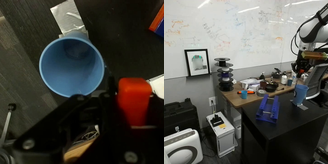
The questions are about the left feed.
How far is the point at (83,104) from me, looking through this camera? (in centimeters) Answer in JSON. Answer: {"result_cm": 11.5}
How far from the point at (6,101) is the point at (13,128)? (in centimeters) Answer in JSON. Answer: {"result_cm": 28.1}
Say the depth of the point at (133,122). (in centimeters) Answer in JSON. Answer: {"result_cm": 11.9}
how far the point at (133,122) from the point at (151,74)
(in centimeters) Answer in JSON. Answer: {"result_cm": 26.1}
